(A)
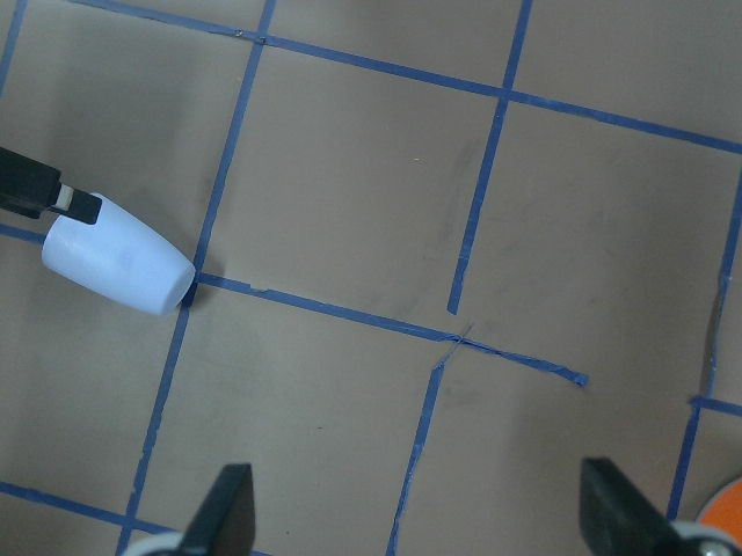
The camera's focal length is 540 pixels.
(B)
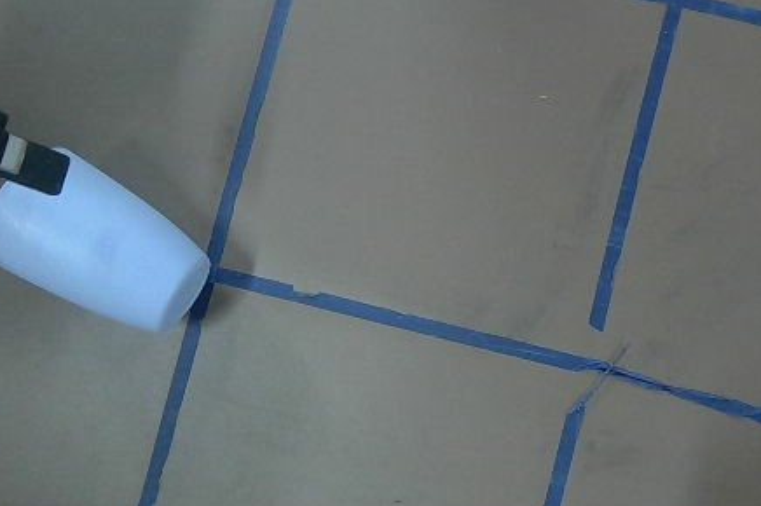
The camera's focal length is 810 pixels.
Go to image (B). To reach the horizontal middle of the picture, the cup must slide right.
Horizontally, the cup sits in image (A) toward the left.
